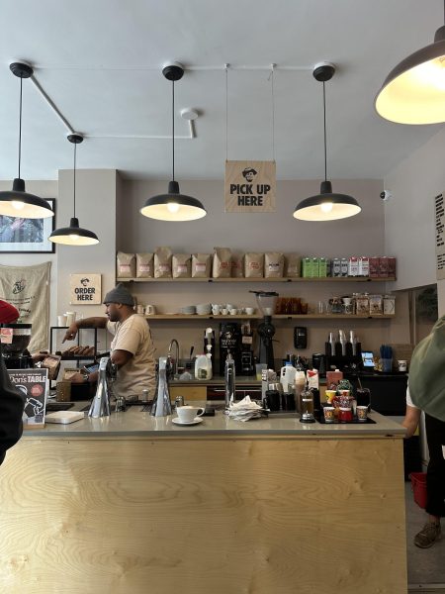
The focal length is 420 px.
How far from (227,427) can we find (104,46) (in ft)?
8.42

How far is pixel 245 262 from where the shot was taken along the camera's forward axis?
16.3ft

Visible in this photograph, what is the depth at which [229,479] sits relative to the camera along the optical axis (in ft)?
7.07

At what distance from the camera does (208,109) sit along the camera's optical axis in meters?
3.61

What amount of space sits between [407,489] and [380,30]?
12.7 feet

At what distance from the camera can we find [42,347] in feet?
17.0

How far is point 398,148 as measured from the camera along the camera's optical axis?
438 cm

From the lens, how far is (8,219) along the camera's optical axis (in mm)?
5316

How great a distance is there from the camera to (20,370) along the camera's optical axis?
2.25 metres

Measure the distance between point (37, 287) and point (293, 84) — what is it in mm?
3804

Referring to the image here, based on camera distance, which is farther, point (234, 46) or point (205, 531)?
point (234, 46)

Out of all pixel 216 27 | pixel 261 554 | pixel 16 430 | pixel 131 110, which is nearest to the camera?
pixel 16 430

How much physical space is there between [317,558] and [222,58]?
311cm

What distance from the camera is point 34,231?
531 centimetres

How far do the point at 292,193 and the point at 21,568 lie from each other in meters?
4.58

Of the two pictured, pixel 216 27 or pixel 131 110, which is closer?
pixel 216 27

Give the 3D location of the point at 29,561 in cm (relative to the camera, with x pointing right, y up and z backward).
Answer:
(-96, -131, -209)

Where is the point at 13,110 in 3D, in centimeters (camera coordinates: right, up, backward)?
(-178, 159, -360)

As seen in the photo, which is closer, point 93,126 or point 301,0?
point 301,0

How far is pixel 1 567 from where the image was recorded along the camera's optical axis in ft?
6.87

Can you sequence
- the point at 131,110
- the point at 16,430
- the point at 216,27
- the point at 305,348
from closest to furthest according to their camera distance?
1. the point at 16,430
2. the point at 216,27
3. the point at 131,110
4. the point at 305,348

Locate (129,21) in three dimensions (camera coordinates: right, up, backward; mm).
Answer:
(-573, 1688, -2588)

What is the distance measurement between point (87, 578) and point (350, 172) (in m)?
4.73
